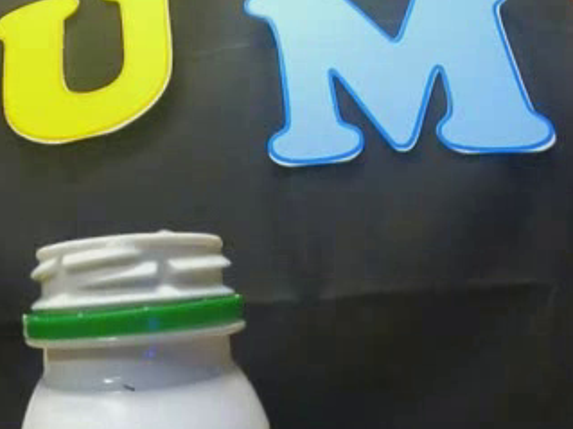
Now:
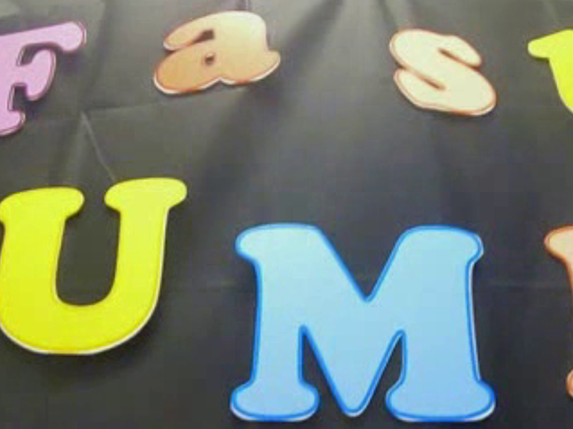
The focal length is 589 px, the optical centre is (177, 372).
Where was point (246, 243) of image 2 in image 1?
[255, 4]
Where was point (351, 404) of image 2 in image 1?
[399, 139]
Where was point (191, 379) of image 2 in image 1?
[221, 138]
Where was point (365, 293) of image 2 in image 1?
[391, 35]
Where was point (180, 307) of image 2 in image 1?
[198, 73]
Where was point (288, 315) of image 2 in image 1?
[313, 61]
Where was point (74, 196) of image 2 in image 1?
[69, 0]
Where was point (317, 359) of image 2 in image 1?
[353, 99]
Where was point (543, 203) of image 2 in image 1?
out of view
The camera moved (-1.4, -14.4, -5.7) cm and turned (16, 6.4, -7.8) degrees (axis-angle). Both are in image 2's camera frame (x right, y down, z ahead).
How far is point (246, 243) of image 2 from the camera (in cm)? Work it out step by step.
Match in image 1: (255, 4)
Lens distortion: too large to triangulate
Estimated depth ≈ 88.7 cm
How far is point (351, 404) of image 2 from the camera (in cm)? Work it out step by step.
Match in image 1: (399, 139)
Lens distortion: too large to triangulate
Estimated depth ≈ 78.4 cm
